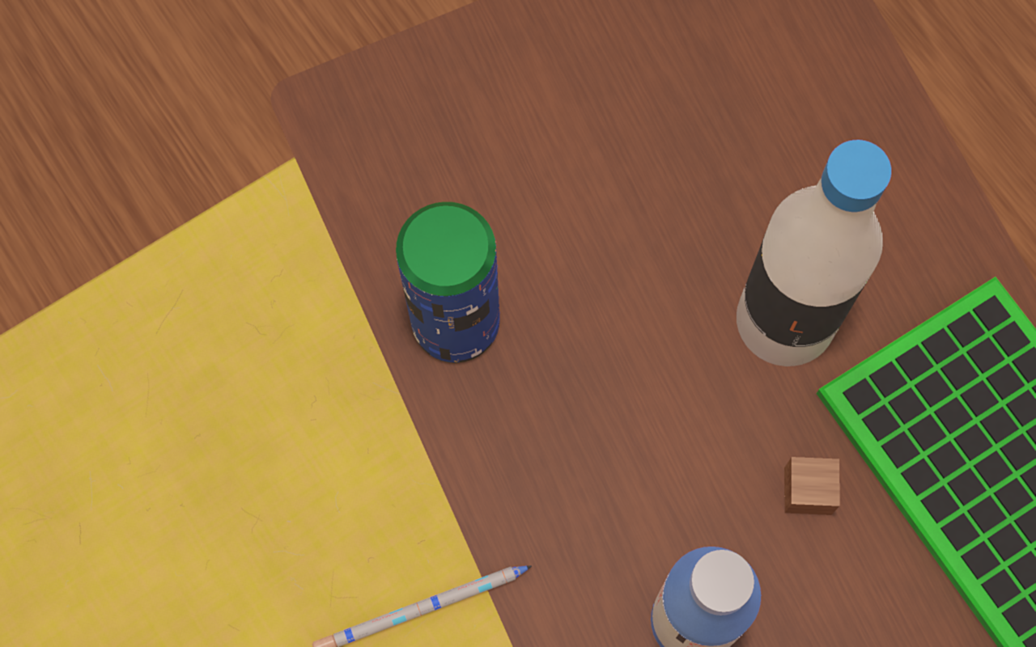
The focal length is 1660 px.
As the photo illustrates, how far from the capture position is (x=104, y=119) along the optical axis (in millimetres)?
1704

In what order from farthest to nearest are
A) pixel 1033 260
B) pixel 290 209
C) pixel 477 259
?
pixel 1033 260
pixel 290 209
pixel 477 259

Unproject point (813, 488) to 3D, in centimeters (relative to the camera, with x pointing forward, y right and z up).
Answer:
(94.2, 16.7, -9.3)

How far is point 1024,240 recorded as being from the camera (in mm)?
1658

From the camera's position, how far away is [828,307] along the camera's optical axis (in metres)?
0.89

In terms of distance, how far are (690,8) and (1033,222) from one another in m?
0.73

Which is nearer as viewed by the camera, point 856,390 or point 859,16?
point 856,390

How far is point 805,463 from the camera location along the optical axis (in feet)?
3.10

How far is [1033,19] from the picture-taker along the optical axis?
1732 millimetres

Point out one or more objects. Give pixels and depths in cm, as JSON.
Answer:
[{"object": "pen", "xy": [421, 607], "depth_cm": 94.2}, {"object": "bottle", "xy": [815, 259], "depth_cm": 84.2}]

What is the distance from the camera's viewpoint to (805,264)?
848mm

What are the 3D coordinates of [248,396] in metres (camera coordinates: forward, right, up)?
(0.989, -0.161, -0.044)

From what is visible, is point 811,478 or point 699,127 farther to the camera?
point 699,127

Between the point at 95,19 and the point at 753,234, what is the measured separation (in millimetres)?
966

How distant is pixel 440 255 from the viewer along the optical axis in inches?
34.33

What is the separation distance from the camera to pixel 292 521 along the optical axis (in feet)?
3.17

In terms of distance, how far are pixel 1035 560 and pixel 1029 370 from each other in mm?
112

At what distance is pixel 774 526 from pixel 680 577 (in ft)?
0.47
